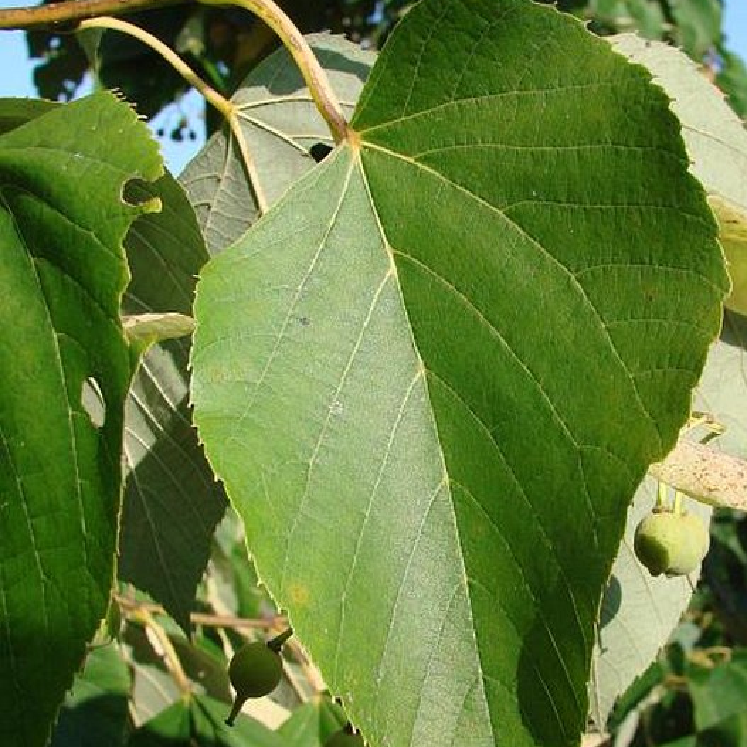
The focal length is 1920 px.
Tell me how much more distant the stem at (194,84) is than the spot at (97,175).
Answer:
44 mm
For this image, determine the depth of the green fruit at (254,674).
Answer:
247 mm
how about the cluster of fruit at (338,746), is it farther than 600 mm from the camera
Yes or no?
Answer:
no
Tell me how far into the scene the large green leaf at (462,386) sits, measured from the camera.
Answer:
205 mm
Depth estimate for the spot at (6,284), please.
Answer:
205 mm
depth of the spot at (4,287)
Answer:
205 mm
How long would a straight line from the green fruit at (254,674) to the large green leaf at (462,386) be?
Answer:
61 mm
